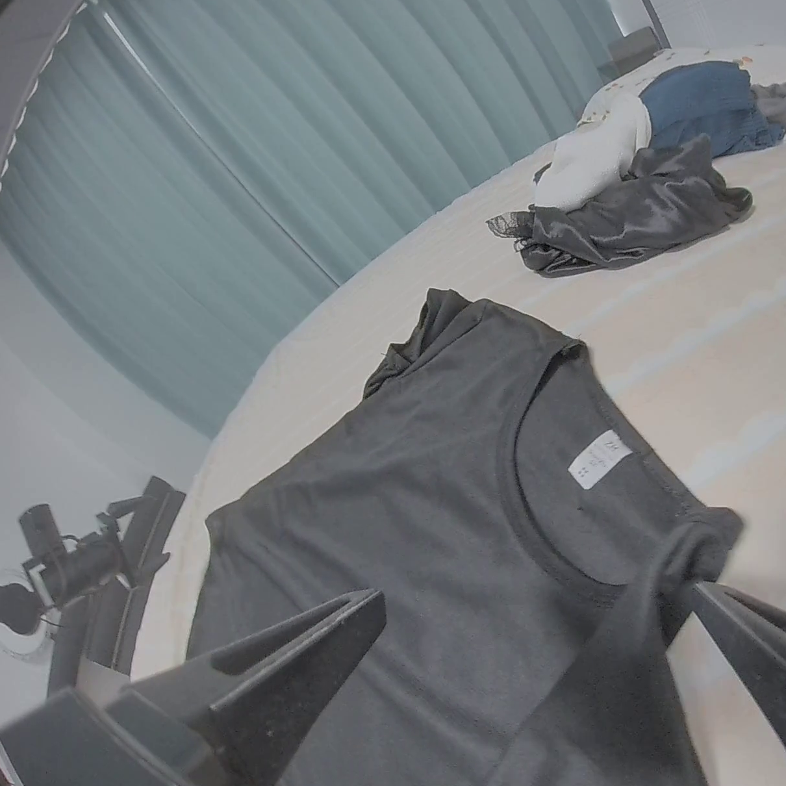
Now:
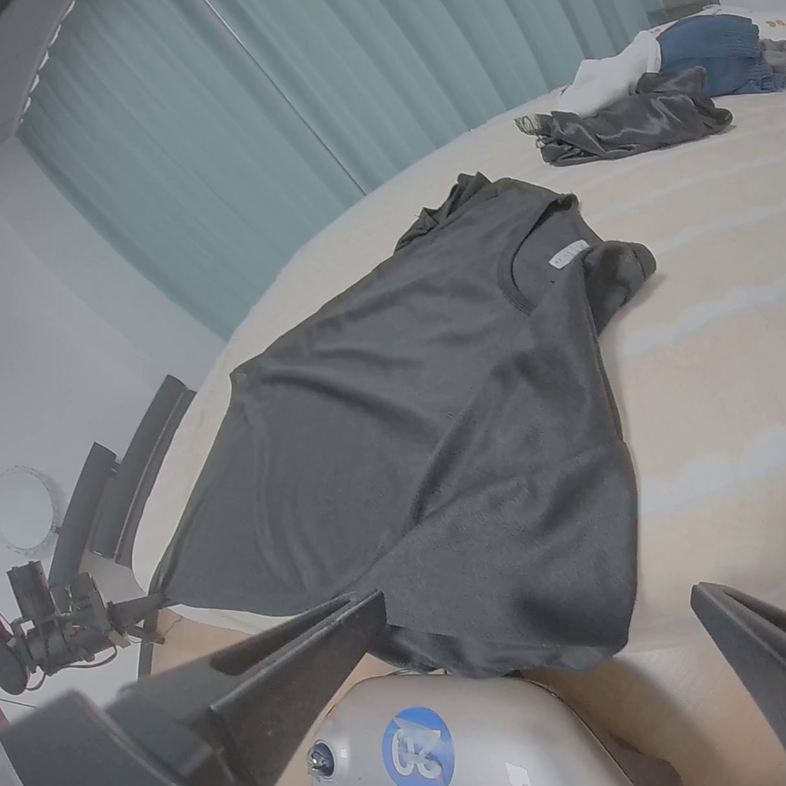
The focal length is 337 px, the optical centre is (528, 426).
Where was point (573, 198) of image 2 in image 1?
[581, 345]
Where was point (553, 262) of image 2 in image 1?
[576, 473]
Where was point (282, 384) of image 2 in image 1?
[256, 568]
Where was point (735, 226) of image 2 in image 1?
out of view
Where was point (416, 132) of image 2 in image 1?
[383, 218]
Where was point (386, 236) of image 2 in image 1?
[356, 361]
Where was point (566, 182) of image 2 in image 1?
[563, 308]
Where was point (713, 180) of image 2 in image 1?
[765, 311]
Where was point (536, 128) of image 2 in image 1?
[512, 228]
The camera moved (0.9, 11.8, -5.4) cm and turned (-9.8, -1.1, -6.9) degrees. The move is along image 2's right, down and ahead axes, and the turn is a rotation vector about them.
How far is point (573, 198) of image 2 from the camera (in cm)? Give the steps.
In image 1: (581, 345)
Lens distortion: too large to triangulate
Estimated depth ≈ 27.4 cm
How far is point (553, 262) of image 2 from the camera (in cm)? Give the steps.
In image 1: (576, 473)
Lens distortion: too large to triangulate
Estimated depth ≈ 23.4 cm
